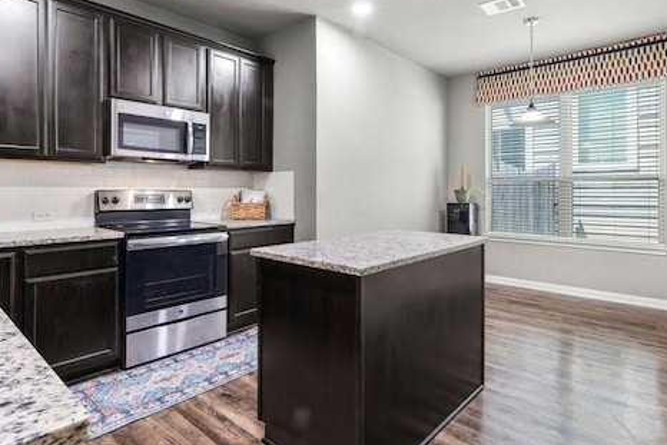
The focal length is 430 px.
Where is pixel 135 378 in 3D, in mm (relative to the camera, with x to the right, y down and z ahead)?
(-1264, 986, 2821)

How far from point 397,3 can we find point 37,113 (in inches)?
110

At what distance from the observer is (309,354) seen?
1.90 meters

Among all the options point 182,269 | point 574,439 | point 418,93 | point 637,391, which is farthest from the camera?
point 418,93

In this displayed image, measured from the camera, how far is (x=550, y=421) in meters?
2.33

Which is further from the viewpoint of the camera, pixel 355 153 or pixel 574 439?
pixel 355 153

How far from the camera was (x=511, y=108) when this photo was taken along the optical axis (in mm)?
5320

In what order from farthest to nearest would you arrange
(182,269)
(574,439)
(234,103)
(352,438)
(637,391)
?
(234,103) > (182,269) > (637,391) > (574,439) > (352,438)

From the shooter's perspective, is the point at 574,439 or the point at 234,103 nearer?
the point at 574,439

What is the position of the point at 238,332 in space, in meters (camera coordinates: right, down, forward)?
(-0.80, 0.91, 3.67)

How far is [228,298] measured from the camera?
3553 millimetres

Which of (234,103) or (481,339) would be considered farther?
(234,103)

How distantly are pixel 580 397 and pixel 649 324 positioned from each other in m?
1.90

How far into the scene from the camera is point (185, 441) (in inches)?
84.7

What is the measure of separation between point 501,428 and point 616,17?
3.61m

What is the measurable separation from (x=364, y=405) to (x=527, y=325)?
2.65 metres

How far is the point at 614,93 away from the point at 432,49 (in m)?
1.99

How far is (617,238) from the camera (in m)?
4.65

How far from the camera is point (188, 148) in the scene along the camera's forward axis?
3.51 m

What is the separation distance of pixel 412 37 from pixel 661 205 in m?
3.03

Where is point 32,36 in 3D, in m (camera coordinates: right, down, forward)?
(-1.93, -1.19, 2.68)

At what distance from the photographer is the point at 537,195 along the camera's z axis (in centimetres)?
518

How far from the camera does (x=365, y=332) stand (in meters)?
1.73
